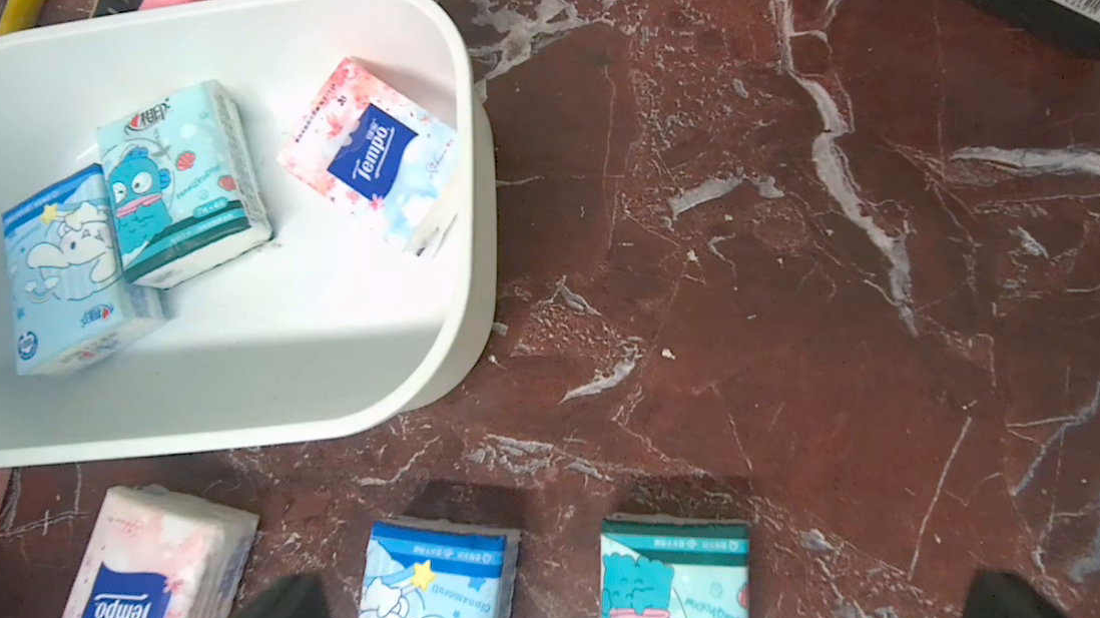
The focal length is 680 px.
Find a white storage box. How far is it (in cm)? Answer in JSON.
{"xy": [328, 334], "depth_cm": 29.8}
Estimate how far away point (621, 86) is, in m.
0.316
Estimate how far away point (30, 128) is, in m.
0.313
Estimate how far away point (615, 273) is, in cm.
29.3
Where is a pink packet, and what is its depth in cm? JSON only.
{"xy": [160, 571], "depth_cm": 25.3}
